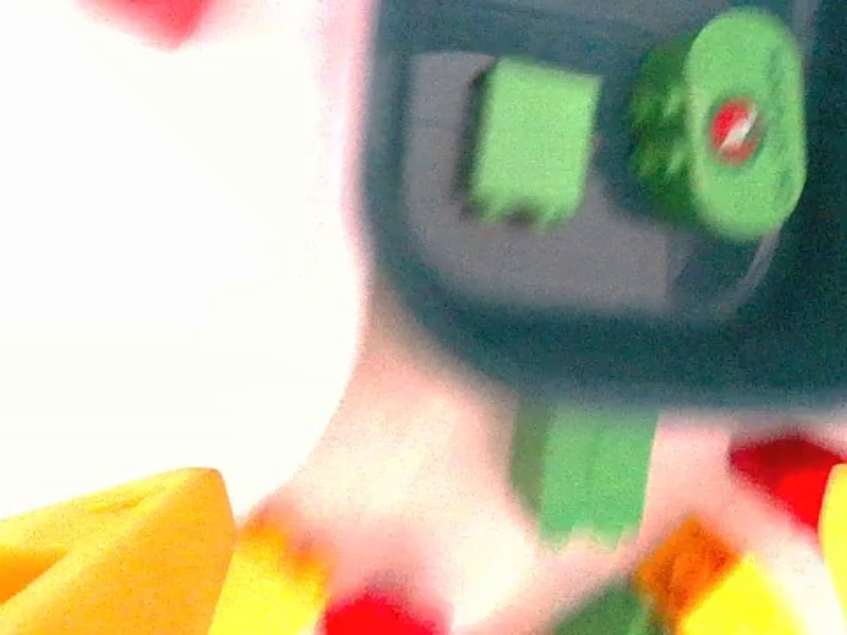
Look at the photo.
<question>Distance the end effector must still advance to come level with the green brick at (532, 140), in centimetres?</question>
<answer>12 cm</answer>
